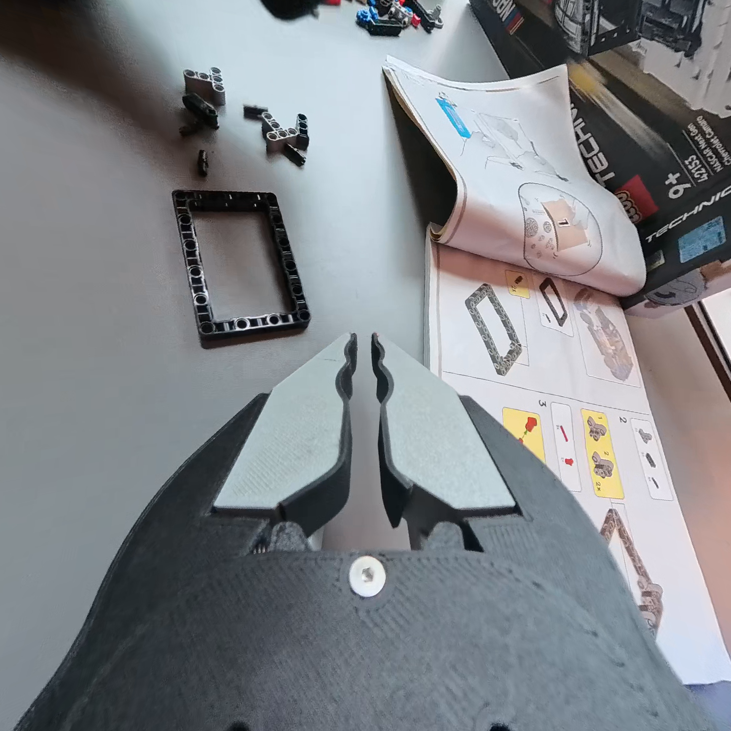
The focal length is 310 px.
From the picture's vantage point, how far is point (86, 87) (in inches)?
7.00

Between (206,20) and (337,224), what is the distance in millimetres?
192

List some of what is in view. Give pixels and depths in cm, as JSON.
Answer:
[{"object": "black set box", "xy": [632, 118], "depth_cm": 27.1}, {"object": "grey table", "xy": [79, 356], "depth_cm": 13.4}, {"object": "open instruction booklet", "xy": [534, 356], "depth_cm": 21.6}]

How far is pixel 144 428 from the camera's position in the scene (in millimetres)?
132

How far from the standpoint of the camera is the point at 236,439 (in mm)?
79

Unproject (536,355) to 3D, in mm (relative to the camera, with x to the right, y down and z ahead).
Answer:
(121, -7, 217)

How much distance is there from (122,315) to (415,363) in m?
0.139

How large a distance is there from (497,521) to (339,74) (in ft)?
1.126

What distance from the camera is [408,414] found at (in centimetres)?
8.8

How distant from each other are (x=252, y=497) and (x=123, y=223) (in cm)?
17.1

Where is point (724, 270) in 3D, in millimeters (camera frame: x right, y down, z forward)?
(249, -66, 213)

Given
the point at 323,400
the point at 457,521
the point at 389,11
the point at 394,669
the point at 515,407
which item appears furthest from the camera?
the point at 389,11

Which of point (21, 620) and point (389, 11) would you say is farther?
point (389, 11)

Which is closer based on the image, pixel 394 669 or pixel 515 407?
pixel 394 669

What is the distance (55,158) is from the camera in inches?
6.24

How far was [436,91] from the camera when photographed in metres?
0.292

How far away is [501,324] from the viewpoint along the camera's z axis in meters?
0.215

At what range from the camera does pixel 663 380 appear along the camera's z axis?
264mm
